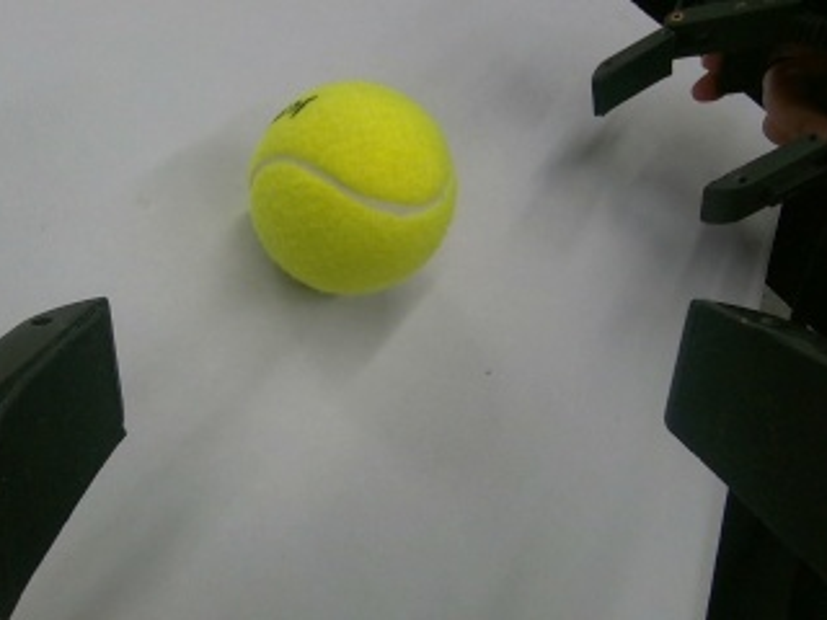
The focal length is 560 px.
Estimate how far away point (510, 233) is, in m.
0.26
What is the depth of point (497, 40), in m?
0.32
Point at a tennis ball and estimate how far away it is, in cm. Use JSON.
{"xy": [355, 184], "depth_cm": 15.2}
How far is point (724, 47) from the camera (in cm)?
25.1
